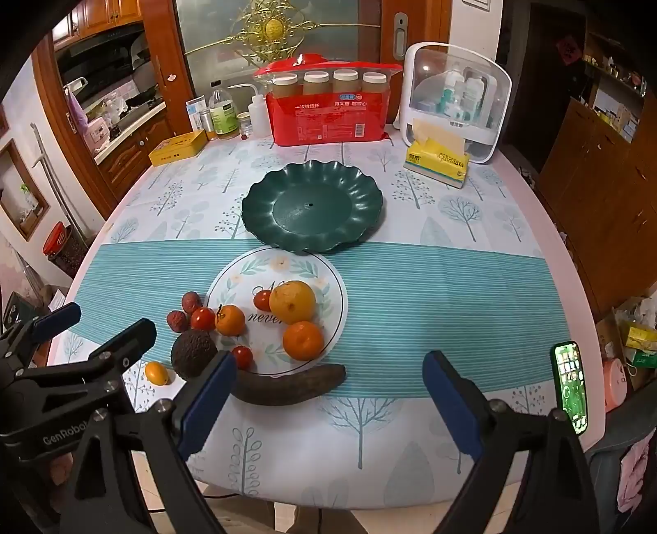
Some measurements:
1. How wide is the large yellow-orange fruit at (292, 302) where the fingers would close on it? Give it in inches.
2.1 inches wide.
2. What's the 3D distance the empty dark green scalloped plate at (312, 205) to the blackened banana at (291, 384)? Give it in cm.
The distance is about 29.5 centimeters.
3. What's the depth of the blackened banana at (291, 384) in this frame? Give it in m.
Maybe 0.241 meters.
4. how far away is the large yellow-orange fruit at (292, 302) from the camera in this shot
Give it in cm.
Close to 27.5 centimeters.
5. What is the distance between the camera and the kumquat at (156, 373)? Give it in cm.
Looks like 24.8 centimeters.
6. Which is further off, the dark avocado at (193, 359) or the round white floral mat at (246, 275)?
The round white floral mat is further away.
